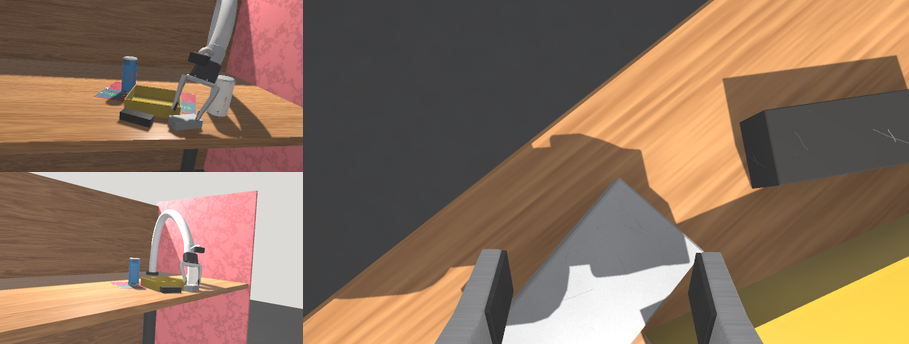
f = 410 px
Which one is less deep in the scene, the box at x=597, y=286 or the point at x=863, y=216?
[1] the box at x=597, y=286
[2] the point at x=863, y=216
[1] the box at x=597, y=286
How much distance separates the camera from the block at x=841, y=136?
[1] 28.2 cm
[2] 16.9 cm
[2] 16.9 cm
I wonder if the point at x=857, y=168 is further away from the camera than the point at x=440, y=102.
[1] No
[2] Yes
[1] No
Is the separation between the point at x=565, y=232 and the camera under 12 cm?
[1] No
[2] Yes
[1] No
Where along the depth axis is the point at x=409, y=288, counting from the camera?
[1] 33.0 cm
[2] 16.5 cm
[2] 16.5 cm
Say the depth of the point at x=400, y=192.
[1] 94.7 cm
[2] 62.2 cm
[3] 144.0 cm
[4] 40.9 cm
[1] 94.7 cm
